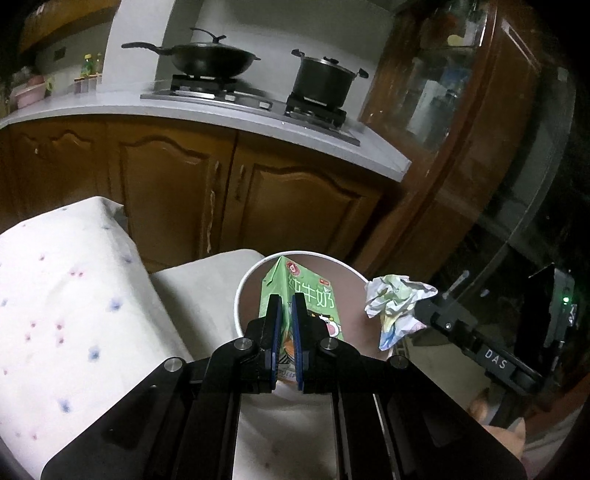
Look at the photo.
Input: How much distance separates the camera from the point at (469, 186), in cm?
Output: about 45.0 cm
Input: How much distance separates the camera from the point at (379, 285), in cm?
Output: about 19.4 cm
Input: How much distance separates the camera from the point at (342, 60), in cm?
Output: about 78.1 cm
Input: How much distance separates the camera from the point at (197, 282), in cm?
Output: about 50.4 cm
Input: How much distance separates the camera from the point at (309, 85), in cm?
Output: about 64.9 cm
Input: How much distance separates the camera from the point at (163, 64), in cm?
Output: about 61.5 cm
Input: What's the straight distance from the point at (309, 85) over to the point at (163, 64), in cm?
Output: about 61.1 cm
